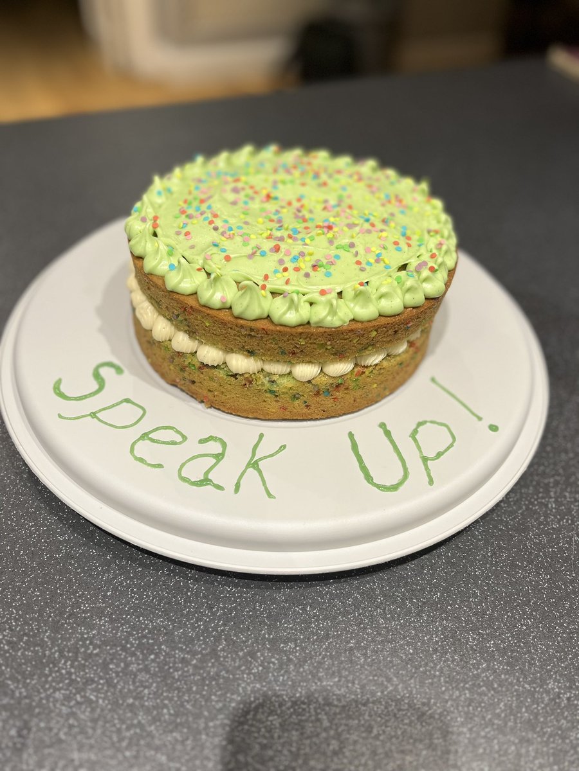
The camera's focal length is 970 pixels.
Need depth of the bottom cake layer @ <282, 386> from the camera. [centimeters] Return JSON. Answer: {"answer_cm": 61.7}
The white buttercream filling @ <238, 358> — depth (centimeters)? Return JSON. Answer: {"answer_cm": 61.1}
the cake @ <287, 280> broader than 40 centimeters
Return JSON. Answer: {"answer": false}
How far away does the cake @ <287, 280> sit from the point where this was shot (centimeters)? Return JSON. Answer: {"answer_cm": 59.7}
